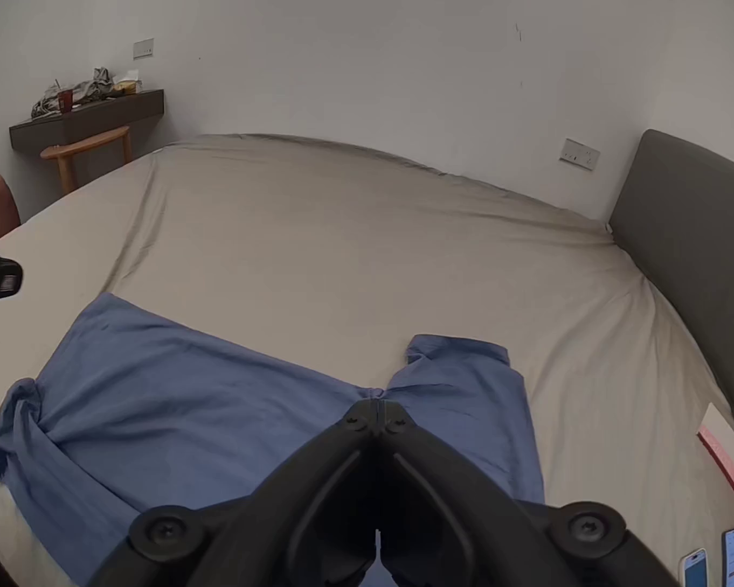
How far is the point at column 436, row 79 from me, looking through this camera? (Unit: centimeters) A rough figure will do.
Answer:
I'd estimate 96 cm.
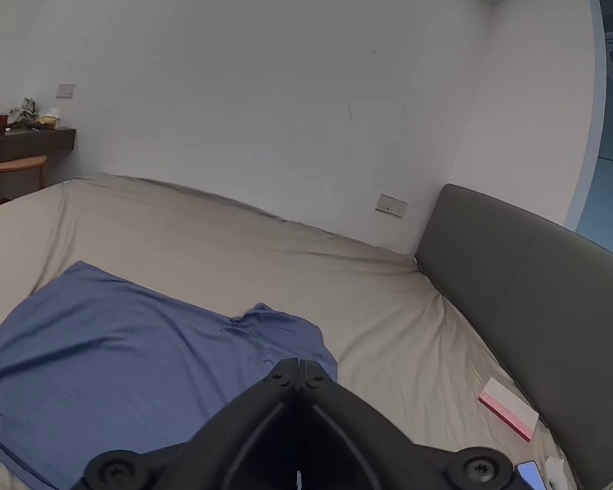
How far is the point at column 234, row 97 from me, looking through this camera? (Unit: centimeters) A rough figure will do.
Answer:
I'd estimate 120 cm.
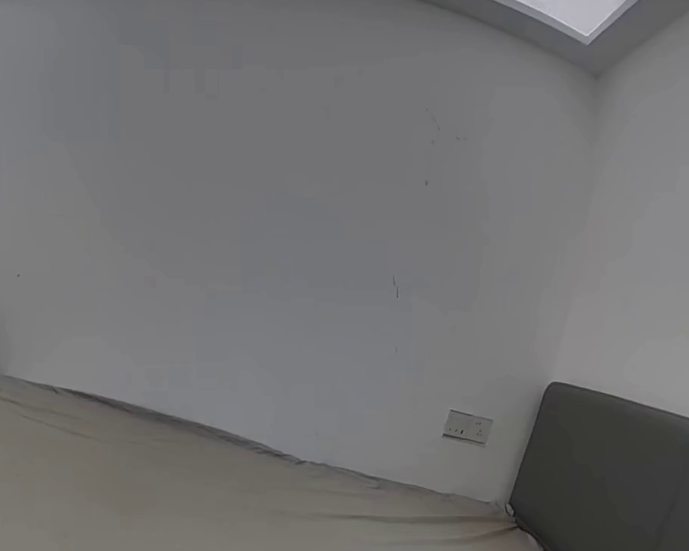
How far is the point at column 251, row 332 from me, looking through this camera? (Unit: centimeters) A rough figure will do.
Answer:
I'd estimate 141 cm.
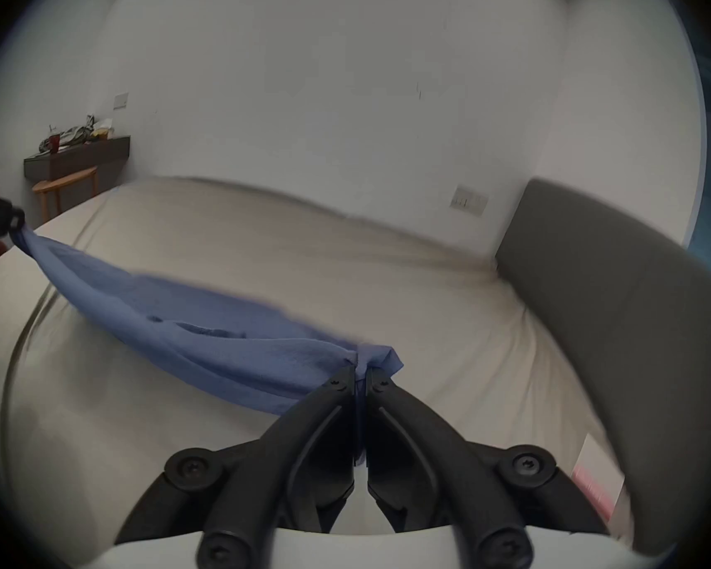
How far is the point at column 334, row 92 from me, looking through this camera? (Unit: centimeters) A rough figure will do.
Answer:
I'd estimate 77 cm.
